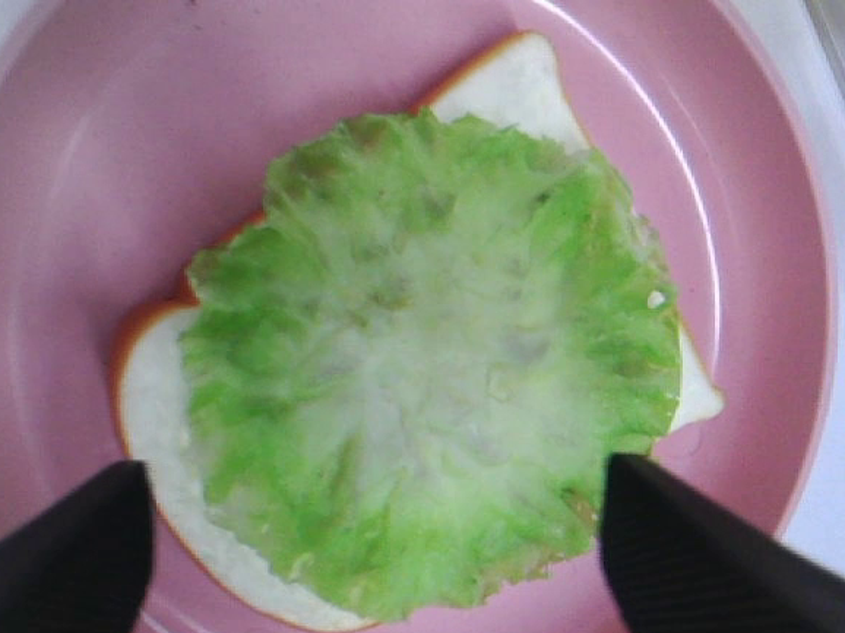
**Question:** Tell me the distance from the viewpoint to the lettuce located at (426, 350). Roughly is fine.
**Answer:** 16 centimetres

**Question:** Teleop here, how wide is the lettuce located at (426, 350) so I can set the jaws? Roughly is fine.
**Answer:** 11 centimetres

